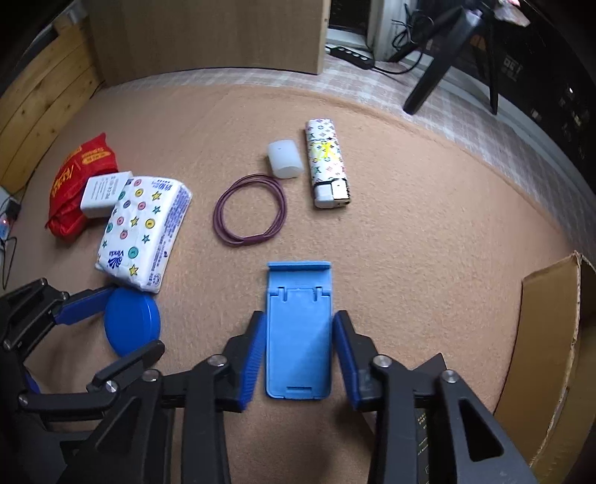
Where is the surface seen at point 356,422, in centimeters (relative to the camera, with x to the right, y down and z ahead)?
(3.4, 9.6, 10.7)

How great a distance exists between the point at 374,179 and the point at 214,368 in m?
0.152

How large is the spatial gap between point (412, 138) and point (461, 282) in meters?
0.129

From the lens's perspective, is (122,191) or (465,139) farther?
(465,139)

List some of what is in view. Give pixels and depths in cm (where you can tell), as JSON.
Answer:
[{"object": "wooden cabinet", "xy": [209, 33]}, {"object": "cardboard box", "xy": [551, 353]}, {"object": "light blue phone stand", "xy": [298, 328], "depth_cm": 12.0}, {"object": "tripod leg", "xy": [428, 77]}, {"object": "power strip", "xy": [350, 53]}]

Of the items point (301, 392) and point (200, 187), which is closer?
point (301, 392)

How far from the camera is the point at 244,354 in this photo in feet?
0.273

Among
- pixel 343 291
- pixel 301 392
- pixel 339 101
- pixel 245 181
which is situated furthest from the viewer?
pixel 339 101

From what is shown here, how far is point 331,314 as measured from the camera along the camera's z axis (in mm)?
122

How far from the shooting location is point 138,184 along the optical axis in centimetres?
12.7

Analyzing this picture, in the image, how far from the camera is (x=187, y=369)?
0.120 metres

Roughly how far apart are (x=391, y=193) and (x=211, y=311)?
5.66 inches

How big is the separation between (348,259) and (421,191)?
80 millimetres

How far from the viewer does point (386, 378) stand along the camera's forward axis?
6.7 centimetres

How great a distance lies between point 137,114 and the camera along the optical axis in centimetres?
21.0

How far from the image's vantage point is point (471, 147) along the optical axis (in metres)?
0.168

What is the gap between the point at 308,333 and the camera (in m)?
0.119

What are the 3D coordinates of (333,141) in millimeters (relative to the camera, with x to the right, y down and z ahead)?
(26, -87, 154)
